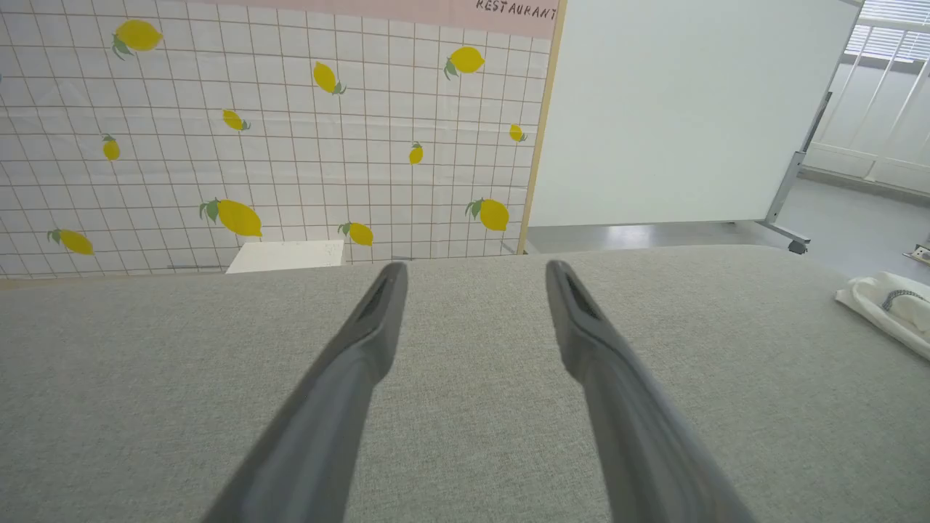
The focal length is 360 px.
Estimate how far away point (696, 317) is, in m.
0.332
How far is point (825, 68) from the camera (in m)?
1.176
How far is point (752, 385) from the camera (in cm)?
26.1
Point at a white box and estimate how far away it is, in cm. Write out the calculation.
Location: (283, 256)
Edge pixels: (234, 258), (343, 250)
Size in the image = √((343 − 234)² + (258 − 250)²) = 109 px
True size ≈ 23.3 cm
Distance = focal length × true size / size in the image = 360 × 23.3 / 109 = 77.0 cm
